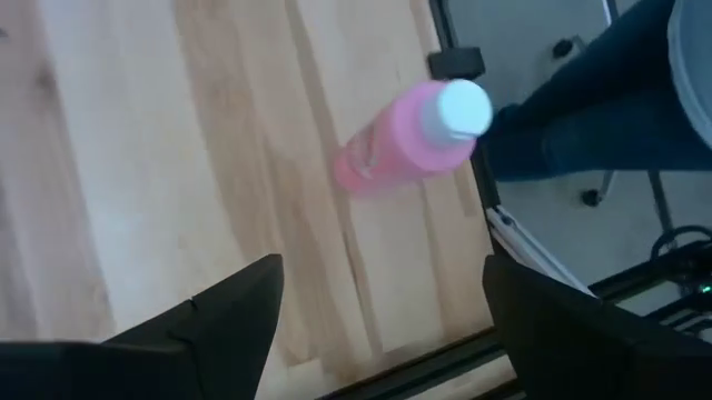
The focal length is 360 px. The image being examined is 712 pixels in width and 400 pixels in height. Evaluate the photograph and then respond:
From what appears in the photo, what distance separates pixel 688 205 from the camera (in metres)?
1.54

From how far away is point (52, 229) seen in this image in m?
0.25

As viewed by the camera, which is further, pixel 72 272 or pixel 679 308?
pixel 679 308

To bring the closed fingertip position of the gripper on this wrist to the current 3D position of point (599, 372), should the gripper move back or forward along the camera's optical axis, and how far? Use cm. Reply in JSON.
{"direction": "back", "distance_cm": 4.5}

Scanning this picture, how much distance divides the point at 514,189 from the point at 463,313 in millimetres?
1062

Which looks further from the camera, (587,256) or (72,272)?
(587,256)

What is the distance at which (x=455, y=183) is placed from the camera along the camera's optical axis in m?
0.35

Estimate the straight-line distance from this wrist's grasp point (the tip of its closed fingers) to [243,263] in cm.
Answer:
20.2

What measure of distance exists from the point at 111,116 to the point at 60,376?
0.29 m

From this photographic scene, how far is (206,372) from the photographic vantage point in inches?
2.37

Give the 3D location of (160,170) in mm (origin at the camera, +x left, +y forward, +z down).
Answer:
(149, 271, -25)

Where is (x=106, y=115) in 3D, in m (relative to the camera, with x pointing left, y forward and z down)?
(0.186, 0.264, -0.066)

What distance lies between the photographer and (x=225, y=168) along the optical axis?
0.936ft

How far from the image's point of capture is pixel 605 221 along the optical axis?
4.581ft

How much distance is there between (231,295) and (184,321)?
0.043ft

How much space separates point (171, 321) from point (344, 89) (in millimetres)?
286

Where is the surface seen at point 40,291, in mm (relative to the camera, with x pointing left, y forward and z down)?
(216, 242, 60)

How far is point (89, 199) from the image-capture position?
0.839ft

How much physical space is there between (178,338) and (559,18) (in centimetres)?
184.0

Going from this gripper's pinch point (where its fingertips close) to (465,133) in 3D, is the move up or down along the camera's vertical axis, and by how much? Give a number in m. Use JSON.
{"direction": "up", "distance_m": 0.051}

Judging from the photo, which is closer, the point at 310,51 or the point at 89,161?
the point at 89,161

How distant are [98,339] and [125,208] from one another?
0.306ft

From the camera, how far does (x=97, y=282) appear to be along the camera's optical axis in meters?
0.25

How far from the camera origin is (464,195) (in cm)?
34.8

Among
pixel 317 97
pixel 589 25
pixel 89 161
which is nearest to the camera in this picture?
pixel 89 161

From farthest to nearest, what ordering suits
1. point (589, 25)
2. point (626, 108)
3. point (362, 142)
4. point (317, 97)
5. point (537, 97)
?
point (589, 25) > point (537, 97) > point (626, 108) > point (317, 97) > point (362, 142)

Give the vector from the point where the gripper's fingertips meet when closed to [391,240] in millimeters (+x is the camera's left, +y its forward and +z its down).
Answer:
(-19, 212, 14)
